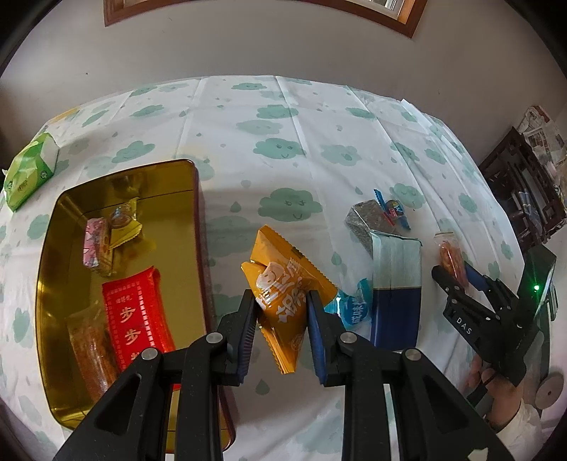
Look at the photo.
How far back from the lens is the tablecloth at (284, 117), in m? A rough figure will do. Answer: 0.31m.
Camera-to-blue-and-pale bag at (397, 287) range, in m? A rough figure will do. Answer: 0.17m.
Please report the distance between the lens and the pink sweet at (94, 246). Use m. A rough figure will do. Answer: 0.14m.
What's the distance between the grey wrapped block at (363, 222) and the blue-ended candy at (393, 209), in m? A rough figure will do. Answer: 0.05m.
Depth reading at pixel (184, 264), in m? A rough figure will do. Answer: 0.19m.
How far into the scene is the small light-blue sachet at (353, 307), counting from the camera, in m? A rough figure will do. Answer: 0.16m.
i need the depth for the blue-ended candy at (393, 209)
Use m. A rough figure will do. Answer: 0.22m.
